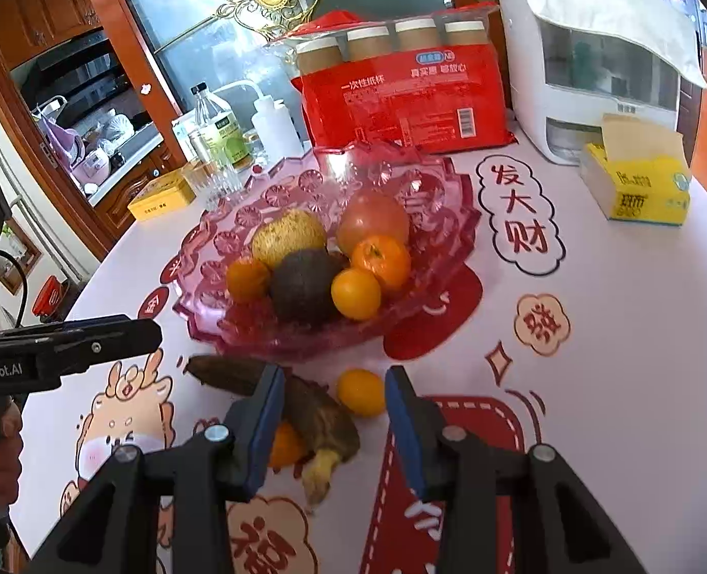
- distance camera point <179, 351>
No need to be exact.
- 0.29 metres
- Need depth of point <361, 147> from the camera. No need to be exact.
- 0.33 metres
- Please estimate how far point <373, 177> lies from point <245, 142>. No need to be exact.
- 0.31 metres
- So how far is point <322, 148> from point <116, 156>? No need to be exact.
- 1.43 metres
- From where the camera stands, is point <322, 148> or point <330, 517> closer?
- point <330, 517>
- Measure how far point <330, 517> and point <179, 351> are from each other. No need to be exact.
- 0.23 metres
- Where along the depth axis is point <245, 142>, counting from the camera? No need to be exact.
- 0.51 metres
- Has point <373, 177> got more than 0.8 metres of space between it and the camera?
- nope
